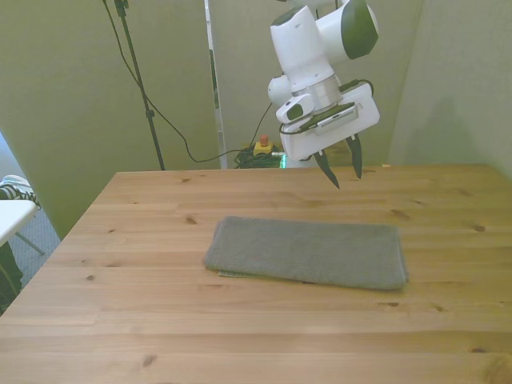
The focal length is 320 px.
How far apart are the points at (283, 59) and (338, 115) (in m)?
0.150
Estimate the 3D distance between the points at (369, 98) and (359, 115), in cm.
3.5
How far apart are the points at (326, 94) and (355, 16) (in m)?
0.142
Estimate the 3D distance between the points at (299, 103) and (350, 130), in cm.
12.1
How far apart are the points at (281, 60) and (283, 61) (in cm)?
0.6
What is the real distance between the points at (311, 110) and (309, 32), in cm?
12.8
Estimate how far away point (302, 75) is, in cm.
56.1
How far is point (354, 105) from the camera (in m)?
0.608
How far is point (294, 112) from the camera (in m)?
0.581
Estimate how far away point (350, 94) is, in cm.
60.1
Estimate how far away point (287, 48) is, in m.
0.545
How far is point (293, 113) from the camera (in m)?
0.581
